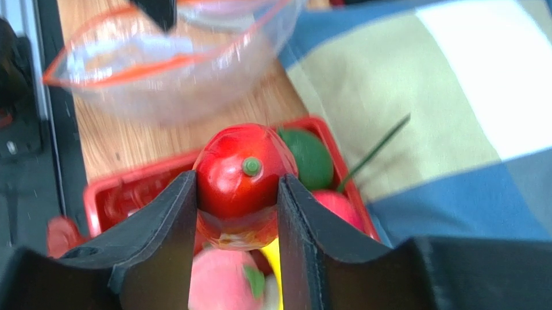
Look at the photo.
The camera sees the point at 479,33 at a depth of 43.9 cm.
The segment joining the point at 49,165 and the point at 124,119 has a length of 11.6 cm.
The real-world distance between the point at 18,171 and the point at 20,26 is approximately 24.2 cm.
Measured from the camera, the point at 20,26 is 52.6 cm away.
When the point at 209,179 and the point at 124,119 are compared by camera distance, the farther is the point at 124,119.
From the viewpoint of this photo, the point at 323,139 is 44.8 cm away.
